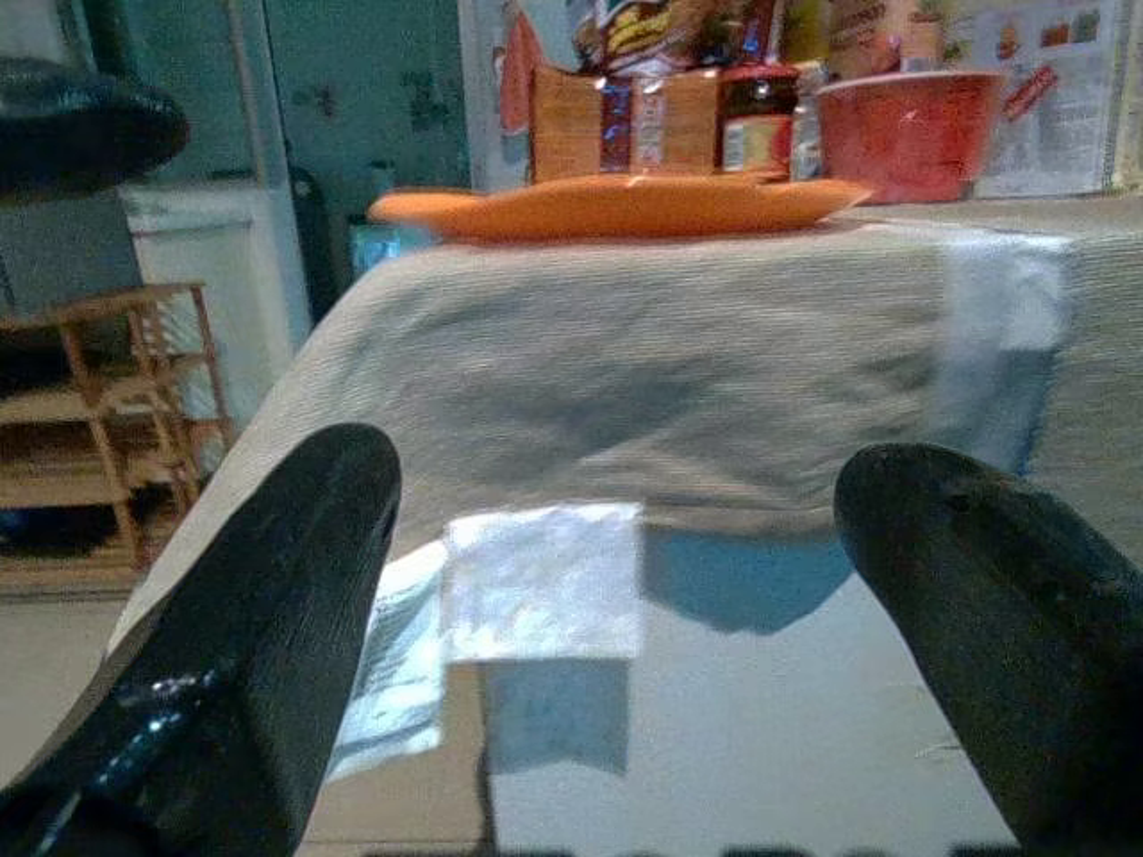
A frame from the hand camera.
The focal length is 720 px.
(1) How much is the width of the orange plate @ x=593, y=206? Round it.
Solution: about 2 centimeters
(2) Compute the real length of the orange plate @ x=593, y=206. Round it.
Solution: about 19 centimeters
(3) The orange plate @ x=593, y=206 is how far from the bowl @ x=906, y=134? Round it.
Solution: about 35 centimeters
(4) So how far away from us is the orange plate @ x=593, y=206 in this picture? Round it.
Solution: about 23 centimeters
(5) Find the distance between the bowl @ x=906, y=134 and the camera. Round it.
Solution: about 48 centimeters
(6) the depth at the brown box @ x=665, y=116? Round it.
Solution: about 60 centimeters
